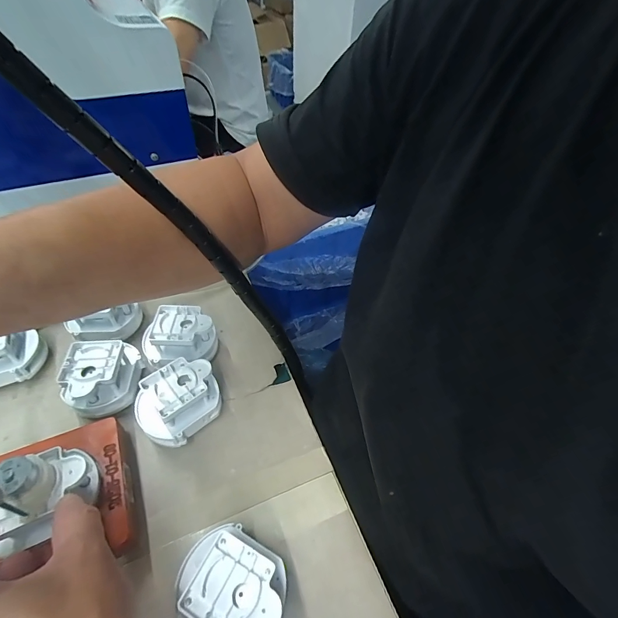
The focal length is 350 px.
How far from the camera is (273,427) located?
1.066 ft

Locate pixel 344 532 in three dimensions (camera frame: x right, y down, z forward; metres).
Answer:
(0.028, 0.176, 0.273)

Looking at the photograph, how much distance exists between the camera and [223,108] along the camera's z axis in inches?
37.21

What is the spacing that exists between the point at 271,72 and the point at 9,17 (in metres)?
2.48

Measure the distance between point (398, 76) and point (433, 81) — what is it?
0.02m

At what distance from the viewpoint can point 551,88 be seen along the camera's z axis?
0.16 meters

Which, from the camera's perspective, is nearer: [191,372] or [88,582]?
[88,582]

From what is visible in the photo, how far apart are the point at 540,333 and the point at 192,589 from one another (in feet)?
0.80

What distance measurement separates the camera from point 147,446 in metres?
0.31

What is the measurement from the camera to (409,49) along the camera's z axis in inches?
7.84

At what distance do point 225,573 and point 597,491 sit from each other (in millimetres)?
209

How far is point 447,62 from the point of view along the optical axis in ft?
0.62

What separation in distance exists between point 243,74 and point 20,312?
0.99 meters

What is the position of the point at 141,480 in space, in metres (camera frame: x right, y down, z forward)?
(-0.139, 0.142, 0.288)

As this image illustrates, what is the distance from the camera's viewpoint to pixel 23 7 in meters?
0.36

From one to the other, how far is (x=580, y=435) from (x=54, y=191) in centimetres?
54.5

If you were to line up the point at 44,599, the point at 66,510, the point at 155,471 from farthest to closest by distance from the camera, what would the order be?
1. the point at 155,471
2. the point at 66,510
3. the point at 44,599

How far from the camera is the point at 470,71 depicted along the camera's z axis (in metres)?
0.18

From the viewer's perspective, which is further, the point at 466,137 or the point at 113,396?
the point at 113,396

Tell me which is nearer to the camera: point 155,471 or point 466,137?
point 466,137

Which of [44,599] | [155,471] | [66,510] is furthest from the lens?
[155,471]

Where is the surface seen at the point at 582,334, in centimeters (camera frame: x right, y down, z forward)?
(12.3, 1.2, 15.6)

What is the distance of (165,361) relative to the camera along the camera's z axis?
1.103ft
